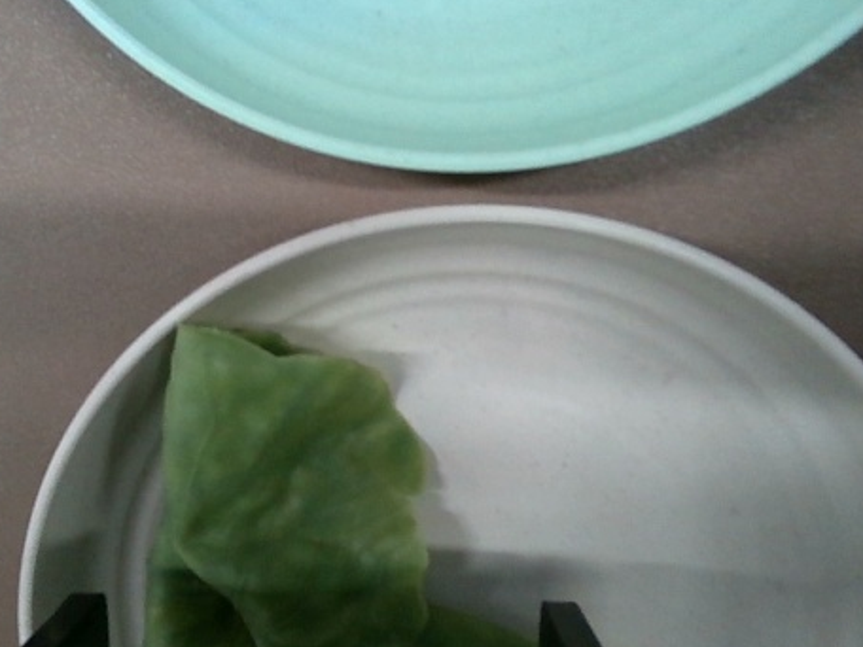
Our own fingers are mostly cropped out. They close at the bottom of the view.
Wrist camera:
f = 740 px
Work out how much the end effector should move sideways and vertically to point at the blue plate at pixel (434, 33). 2.3 centimetres right, 12.7 centimetres up
